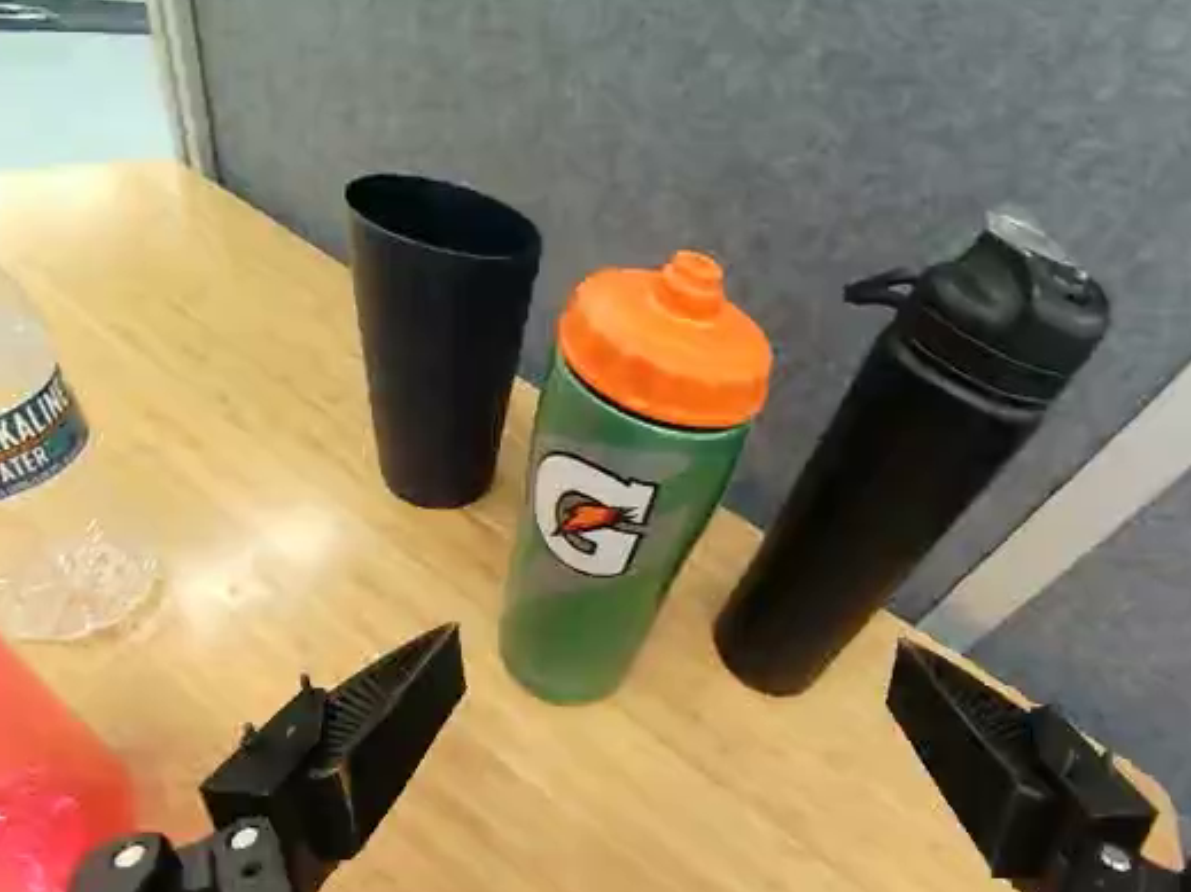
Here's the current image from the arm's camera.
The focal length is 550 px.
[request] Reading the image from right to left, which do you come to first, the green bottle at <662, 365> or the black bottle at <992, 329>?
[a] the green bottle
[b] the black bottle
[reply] b
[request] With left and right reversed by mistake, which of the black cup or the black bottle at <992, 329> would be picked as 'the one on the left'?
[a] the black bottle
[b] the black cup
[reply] a
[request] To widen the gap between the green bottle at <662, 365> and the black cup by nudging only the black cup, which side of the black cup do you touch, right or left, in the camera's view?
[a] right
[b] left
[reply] a
